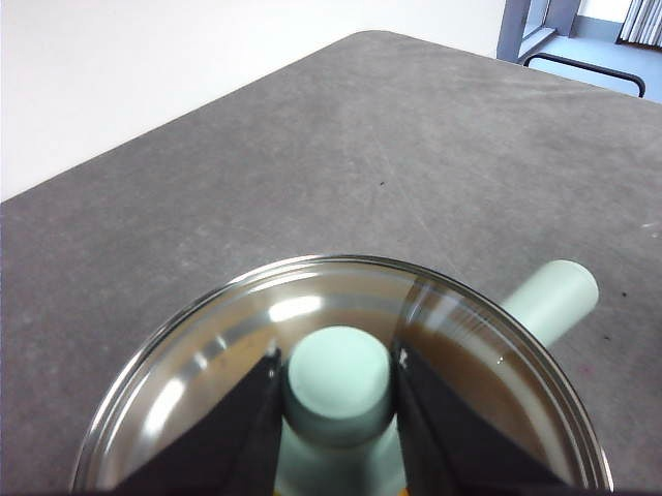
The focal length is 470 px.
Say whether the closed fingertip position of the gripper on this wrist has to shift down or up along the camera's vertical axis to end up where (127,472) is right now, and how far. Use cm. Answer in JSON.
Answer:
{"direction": "down", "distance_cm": 4.3}

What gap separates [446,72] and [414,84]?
0.205 feet

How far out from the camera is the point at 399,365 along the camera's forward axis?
107mm

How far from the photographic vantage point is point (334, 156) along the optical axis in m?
0.545

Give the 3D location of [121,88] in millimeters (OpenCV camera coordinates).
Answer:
(-246, -182, 535)

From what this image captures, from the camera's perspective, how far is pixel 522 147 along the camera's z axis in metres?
0.551

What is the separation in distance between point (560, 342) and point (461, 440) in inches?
12.58

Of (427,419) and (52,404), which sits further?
(52,404)

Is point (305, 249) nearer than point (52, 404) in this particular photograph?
No

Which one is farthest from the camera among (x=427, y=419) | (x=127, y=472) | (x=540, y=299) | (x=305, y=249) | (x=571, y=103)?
(x=571, y=103)

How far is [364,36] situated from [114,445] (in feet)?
2.604

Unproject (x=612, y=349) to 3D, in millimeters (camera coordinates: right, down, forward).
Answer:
(204, 76, 352)

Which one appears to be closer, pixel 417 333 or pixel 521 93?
pixel 417 333

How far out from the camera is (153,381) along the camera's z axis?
0.169 metres

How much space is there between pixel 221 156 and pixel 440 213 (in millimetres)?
259

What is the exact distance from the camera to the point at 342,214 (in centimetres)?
47.0

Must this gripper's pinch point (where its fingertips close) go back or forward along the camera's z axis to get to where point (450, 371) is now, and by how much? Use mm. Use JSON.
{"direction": "forward", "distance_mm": 58}

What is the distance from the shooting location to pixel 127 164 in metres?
0.535

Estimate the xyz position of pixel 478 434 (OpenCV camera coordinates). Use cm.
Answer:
(2.3, 3.1, 7.8)

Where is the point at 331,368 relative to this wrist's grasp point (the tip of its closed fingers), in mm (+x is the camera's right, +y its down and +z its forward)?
(-3, 0, -7)

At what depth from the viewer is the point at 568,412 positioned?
0.160m

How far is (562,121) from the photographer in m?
0.593

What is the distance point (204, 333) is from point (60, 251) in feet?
1.062

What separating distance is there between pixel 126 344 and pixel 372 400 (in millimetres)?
301

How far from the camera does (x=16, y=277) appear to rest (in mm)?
410

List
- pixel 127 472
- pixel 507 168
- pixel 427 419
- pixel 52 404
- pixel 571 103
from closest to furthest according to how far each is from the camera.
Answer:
1. pixel 427 419
2. pixel 127 472
3. pixel 52 404
4. pixel 507 168
5. pixel 571 103

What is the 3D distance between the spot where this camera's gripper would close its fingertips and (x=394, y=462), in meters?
0.031
